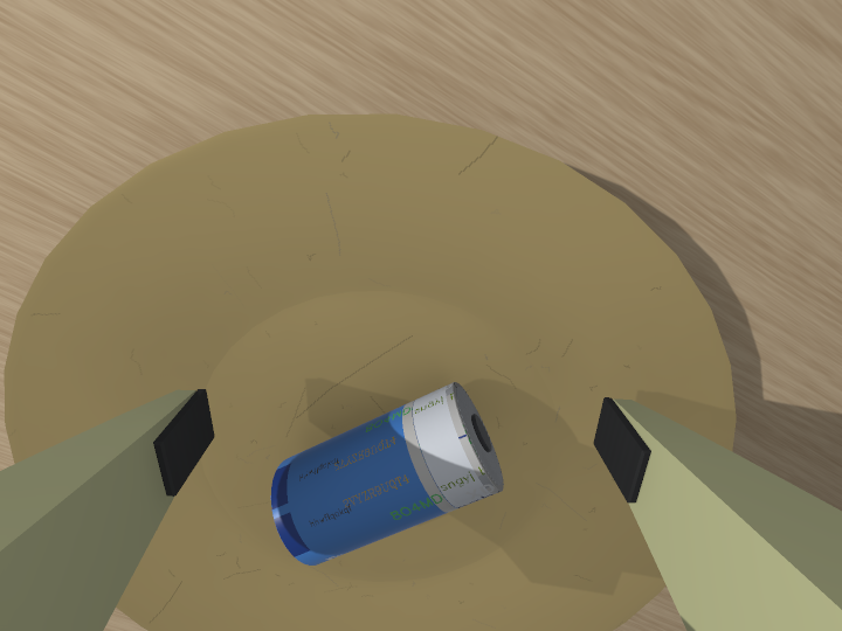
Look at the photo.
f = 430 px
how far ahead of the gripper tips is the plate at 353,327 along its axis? 2.3 cm
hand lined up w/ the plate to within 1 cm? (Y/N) N
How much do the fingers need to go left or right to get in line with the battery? left: 0.6 cm
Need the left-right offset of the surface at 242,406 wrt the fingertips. left: 5.4 cm
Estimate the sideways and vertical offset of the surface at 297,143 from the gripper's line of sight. left: 2.4 cm, up: 6.8 cm
